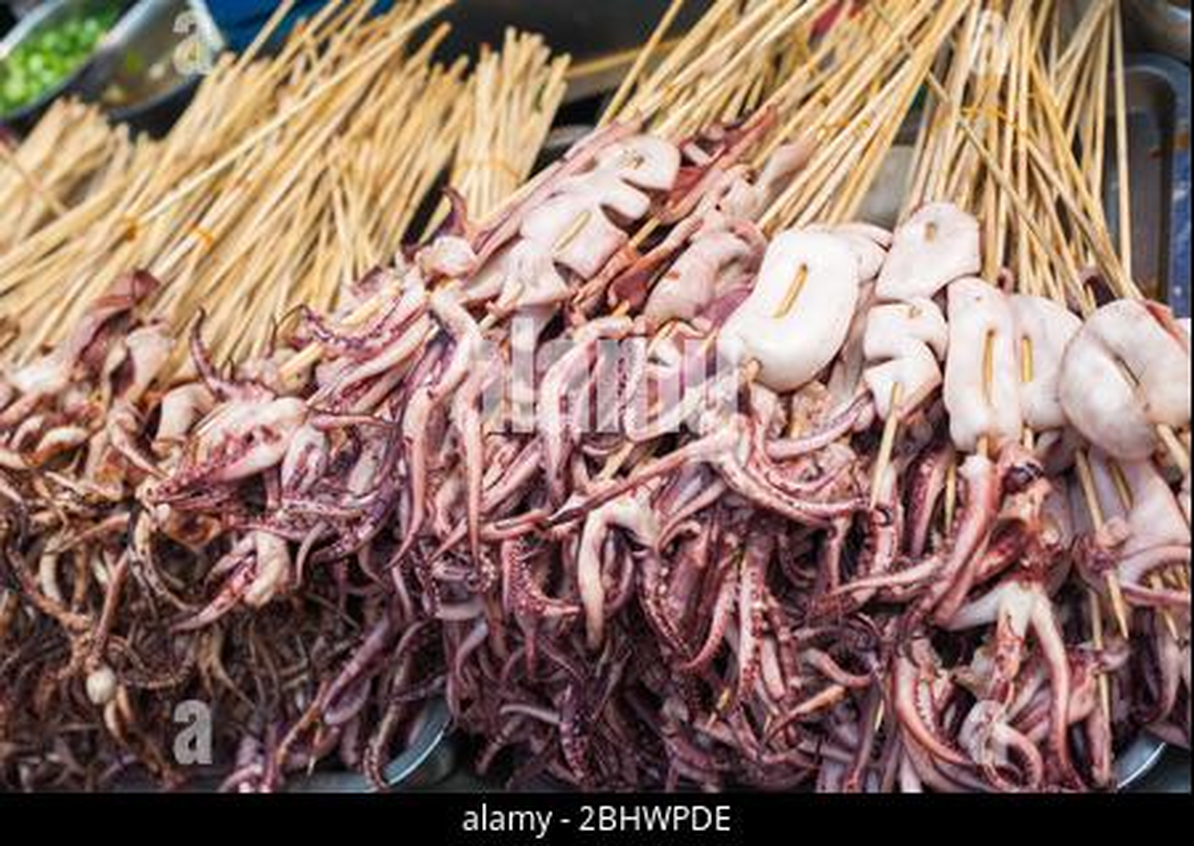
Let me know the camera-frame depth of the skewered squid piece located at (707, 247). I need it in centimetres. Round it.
Estimated at 94 cm.
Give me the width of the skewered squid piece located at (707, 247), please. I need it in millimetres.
47 mm or so.
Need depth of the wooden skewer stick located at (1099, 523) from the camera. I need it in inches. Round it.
Roughly 34 in.
